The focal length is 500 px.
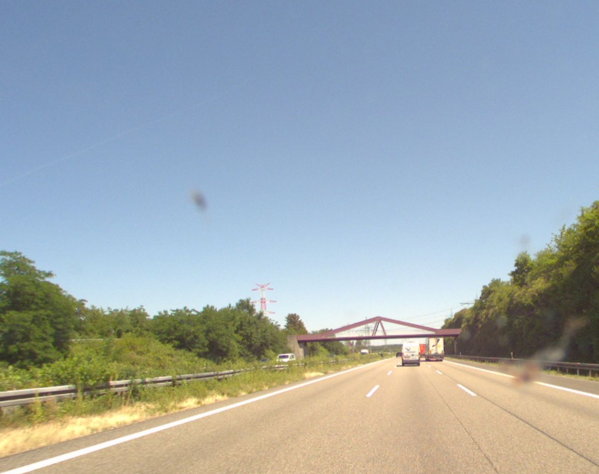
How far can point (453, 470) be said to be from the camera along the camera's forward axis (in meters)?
5.58

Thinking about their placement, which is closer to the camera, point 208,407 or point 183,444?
point 183,444

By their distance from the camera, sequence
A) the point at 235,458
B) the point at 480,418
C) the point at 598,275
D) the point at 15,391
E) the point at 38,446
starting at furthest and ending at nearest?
1. the point at 598,275
2. the point at 15,391
3. the point at 480,418
4. the point at 38,446
5. the point at 235,458

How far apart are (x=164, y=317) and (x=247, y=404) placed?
67.8 metres

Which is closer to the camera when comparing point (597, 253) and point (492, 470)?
point (492, 470)

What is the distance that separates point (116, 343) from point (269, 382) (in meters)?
42.7

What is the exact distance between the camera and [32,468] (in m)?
7.27

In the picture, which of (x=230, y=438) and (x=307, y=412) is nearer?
(x=230, y=438)

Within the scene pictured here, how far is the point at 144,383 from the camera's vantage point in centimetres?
1579

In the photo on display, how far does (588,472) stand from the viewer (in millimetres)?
5155

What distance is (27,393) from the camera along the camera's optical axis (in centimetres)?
1157

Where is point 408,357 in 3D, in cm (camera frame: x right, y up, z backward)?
(1168, -1257, -5137)

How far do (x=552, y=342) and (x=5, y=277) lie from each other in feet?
159

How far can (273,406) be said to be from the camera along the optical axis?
1415 centimetres

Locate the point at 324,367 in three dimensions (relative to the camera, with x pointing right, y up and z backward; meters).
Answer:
(2.21, -10.91, -41.97)

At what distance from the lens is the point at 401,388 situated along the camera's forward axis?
63.8ft

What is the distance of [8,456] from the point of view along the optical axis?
8.28 metres

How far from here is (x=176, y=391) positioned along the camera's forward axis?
1632 cm

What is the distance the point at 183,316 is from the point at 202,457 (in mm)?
74675

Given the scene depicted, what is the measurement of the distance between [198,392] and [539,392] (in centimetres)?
1174

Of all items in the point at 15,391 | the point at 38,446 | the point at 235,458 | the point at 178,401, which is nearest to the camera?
the point at 235,458

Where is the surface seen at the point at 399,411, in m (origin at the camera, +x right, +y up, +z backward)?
(2.49, -4.29, -11.95)

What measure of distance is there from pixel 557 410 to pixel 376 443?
242 inches
